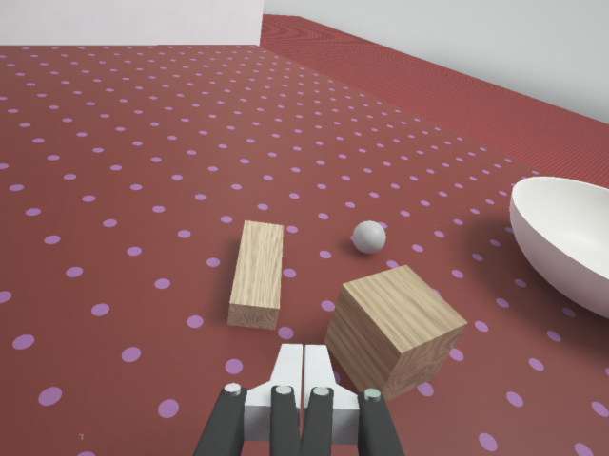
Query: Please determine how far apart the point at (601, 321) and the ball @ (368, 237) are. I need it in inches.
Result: 7.9 in
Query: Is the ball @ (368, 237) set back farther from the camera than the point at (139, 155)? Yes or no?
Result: No
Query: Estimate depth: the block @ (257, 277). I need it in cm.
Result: 26.3 cm
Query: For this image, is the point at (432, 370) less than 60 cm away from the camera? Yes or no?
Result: Yes
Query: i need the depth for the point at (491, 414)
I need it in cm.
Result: 23.3 cm
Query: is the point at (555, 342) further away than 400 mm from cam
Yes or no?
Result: No
